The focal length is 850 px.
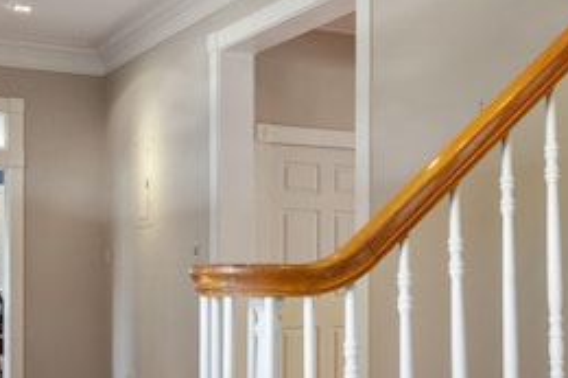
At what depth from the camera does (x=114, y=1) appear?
18.0 feet

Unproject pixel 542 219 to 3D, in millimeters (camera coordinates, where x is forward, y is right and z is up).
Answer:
(2909, 869, -108)

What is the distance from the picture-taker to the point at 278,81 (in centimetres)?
550

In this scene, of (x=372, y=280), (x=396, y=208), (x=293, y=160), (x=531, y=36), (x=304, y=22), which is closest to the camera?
(x=396, y=208)

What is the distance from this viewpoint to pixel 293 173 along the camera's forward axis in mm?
5493

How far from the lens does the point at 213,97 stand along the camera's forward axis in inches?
200

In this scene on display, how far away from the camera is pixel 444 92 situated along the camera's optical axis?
3.35 m

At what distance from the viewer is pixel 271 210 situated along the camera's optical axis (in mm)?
5352

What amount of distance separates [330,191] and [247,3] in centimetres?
142

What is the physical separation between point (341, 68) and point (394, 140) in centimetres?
225

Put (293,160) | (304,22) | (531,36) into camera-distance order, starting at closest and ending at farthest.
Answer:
(531,36), (304,22), (293,160)

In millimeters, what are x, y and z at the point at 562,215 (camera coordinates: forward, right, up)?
(2830, 908, -90)

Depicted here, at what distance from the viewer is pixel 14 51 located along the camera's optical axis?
6336 millimetres

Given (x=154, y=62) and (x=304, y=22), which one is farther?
(x=154, y=62)

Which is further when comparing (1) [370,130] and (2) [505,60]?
(1) [370,130]

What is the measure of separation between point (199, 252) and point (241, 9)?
4.70 ft

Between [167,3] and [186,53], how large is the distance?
0.35m

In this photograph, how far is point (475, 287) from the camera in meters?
3.11

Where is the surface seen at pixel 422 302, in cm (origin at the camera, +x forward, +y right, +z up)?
(339, 55, -46)

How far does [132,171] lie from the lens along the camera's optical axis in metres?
6.16

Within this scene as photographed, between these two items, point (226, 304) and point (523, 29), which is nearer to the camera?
point (226, 304)

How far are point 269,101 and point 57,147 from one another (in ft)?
6.39

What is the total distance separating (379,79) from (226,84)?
1.53 metres
